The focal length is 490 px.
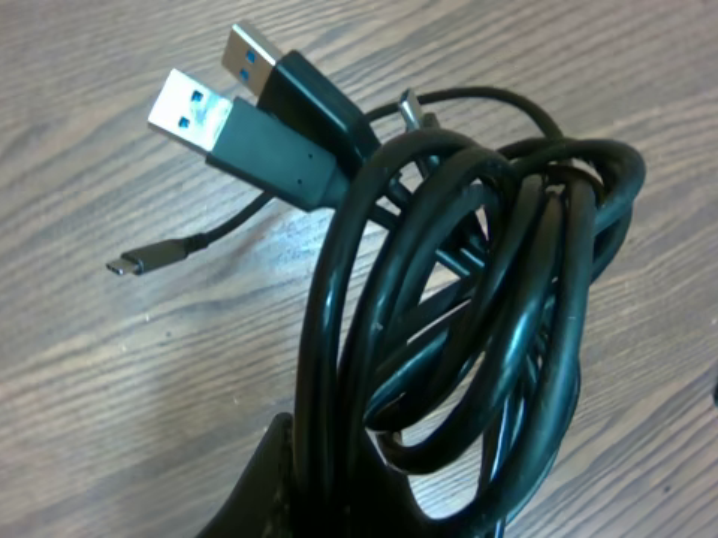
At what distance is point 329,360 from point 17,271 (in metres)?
0.245

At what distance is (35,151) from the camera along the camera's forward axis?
253 millimetres

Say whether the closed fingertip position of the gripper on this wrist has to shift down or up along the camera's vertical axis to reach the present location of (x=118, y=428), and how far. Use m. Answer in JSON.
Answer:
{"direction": "down", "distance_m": 0.049}

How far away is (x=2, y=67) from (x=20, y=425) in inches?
7.67

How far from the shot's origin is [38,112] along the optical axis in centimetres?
25.6

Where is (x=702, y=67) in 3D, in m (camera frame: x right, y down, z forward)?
(0.236, -0.139, 0.348)

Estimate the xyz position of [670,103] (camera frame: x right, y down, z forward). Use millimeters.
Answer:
(209, -111, 338)

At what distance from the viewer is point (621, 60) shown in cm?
33.6

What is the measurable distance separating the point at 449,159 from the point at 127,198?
224 mm

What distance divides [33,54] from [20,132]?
1.83 inches

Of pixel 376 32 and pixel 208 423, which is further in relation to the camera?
pixel 376 32

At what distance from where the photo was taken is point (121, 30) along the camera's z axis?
272 millimetres

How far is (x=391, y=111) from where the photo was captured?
11.69 inches

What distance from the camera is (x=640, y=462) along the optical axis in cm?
29.8

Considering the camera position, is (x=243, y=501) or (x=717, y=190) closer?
(x=243, y=501)

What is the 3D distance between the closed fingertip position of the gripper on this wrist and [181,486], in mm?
190

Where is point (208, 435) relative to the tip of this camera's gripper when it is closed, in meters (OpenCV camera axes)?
(-0.072, 0.054, 0.157)

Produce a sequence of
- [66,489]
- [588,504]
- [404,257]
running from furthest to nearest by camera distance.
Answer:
[588,504] > [66,489] > [404,257]

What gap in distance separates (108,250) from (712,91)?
1.327ft

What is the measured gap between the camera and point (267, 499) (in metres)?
0.061

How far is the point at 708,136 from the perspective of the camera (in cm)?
34.1

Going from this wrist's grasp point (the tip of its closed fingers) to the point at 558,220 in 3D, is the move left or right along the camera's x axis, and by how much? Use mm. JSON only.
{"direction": "right", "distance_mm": 42}

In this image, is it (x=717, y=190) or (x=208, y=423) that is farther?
(x=717, y=190)

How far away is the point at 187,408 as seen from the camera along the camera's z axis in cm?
25.2

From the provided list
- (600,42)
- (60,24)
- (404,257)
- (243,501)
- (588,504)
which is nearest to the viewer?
(243,501)

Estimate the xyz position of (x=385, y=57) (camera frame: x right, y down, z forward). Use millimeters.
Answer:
(16, -131, 302)

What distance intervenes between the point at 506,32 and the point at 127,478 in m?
0.348
